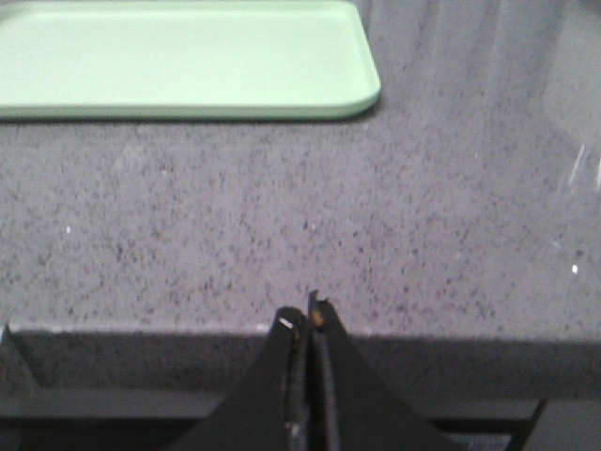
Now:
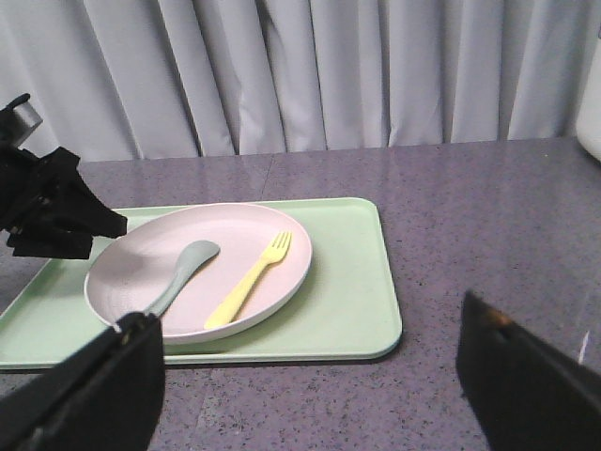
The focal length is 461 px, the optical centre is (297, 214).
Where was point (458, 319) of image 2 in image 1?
[448, 94]
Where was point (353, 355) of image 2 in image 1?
[317, 110]
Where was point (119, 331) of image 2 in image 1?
on the gripper
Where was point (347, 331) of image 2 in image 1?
[312, 97]
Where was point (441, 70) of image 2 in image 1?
out of view
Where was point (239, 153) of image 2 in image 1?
out of view
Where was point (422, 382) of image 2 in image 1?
[400, 137]
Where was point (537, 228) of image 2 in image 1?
[541, 33]
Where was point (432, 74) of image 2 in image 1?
out of view
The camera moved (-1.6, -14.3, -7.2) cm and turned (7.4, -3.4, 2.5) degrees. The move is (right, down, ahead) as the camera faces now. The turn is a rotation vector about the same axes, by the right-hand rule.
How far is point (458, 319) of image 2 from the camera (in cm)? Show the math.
In image 1: (448, 94)
Lens distortion: small
Without the rotation = (448, 94) rotated by (-7.4, 3.4, -2.5) degrees = (470, 147)
Shift in y = 147 − 319 = -172 px
Pixels from centre = 147 − 214 = -67 px
Depth = (focal length × move down − pixels from centre × move ahead) / shift = (461 × (-14.3) − (-67) × (-7.2)) / (-172) = (-6592.3 − 482.4) / (-172) = -7074.7 / (-172) = 41.1 cm
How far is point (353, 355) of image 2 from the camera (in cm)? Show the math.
In image 1: (317, 110)
Lens distortion: small
Without the rotation = (317, 110) rotated by (-7.4, 3.4, -2.5) degrees = (341, 169)
Shift in y = 169 − 355 = -186 px
Pixels from centre = 169 − 214 = -45 px
Depth = (focal length × move down − pixels from centre × move ahead) / shift = (461 × (-14.3) − (-45) × (-7.2)) / (-186) = (-6592.3 − 324) / (-186) = -6916.3 / (-186) = 37.2 cm
